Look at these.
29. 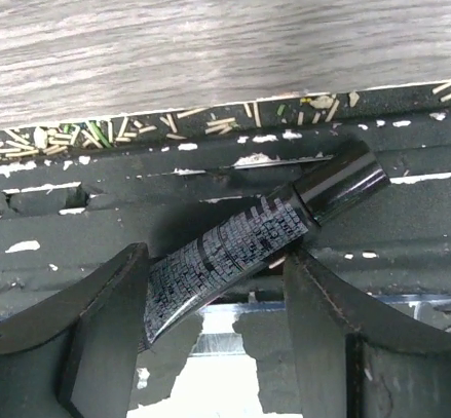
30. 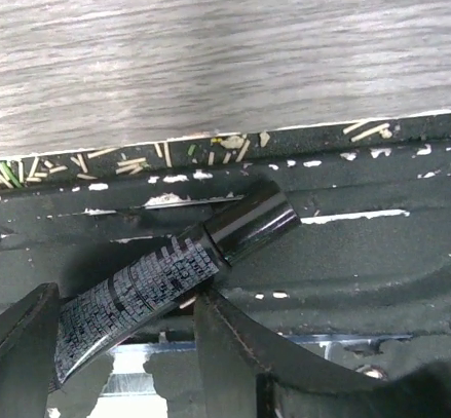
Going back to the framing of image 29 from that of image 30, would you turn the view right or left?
Left
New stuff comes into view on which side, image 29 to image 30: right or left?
Right
